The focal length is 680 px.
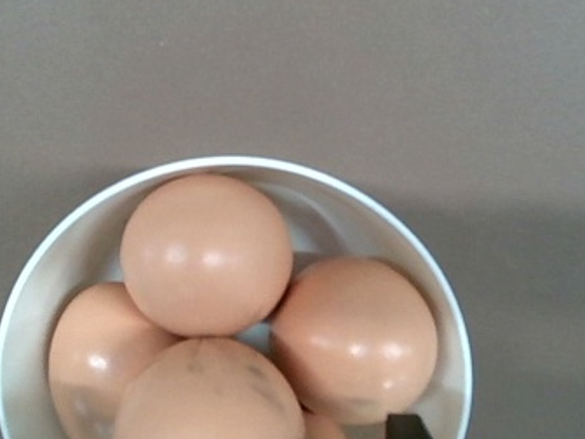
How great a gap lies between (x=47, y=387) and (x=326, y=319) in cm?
7.4

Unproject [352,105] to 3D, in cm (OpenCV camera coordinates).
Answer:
(1.7, -3.4, 19.8)

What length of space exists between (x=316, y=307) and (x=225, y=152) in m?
0.059

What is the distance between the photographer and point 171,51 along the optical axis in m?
0.191

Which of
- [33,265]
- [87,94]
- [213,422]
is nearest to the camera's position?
[213,422]

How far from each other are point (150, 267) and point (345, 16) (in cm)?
9.3

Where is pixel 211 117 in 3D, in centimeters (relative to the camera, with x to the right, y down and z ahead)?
(-2.4, -3.0, 19.6)

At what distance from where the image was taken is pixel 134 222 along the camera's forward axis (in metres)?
0.158

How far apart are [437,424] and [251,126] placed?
0.096 metres

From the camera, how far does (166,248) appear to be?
0.152 meters

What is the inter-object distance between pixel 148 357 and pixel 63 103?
0.079 metres

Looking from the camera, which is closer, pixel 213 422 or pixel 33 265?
pixel 213 422

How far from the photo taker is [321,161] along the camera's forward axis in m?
0.201

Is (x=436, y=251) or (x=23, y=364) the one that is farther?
(x=436, y=251)

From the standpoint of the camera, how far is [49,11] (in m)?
0.186

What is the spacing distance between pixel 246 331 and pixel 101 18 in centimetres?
9.8

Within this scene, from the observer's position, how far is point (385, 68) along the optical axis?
0.197m

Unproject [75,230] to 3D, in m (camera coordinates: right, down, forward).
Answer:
(-0.054, 0.003, 0.163)

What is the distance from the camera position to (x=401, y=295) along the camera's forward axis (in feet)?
0.553

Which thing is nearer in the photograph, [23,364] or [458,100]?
[23,364]

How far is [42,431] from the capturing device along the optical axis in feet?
0.569

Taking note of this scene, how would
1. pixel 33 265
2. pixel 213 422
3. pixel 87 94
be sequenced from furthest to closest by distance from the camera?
pixel 87 94
pixel 33 265
pixel 213 422

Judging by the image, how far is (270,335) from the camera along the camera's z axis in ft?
0.570
